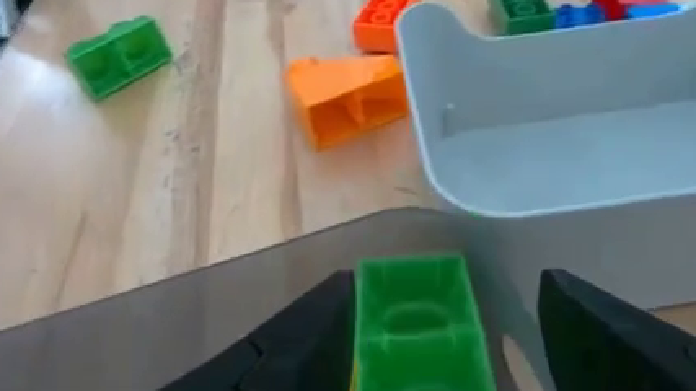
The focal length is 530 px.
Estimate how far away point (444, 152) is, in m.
0.288
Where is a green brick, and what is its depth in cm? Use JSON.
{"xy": [111, 59], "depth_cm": 35.8}
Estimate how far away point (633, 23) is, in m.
0.262
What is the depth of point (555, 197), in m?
0.259
